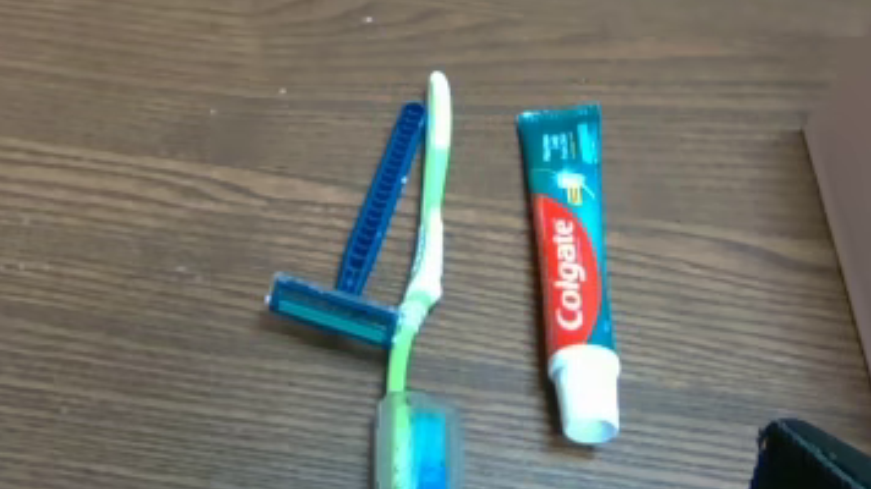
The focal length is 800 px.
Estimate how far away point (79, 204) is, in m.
0.287
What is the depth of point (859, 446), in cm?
24.8
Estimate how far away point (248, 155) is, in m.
0.312
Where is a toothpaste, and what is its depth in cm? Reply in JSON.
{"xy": [559, 135], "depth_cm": 31.5}
